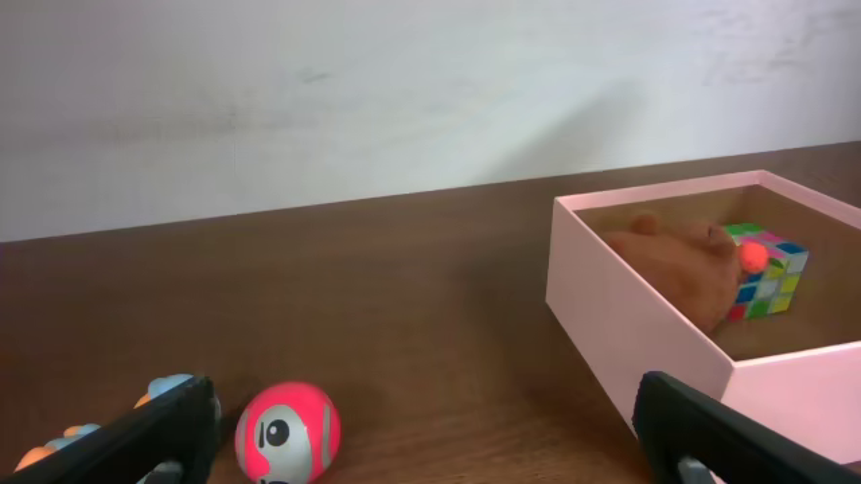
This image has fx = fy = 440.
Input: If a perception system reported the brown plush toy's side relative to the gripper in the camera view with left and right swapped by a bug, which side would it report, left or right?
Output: left
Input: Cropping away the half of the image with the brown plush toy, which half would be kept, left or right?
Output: left
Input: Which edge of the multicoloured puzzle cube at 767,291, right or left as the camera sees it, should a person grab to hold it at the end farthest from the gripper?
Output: right
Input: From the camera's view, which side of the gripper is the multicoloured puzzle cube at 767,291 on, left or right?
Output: right
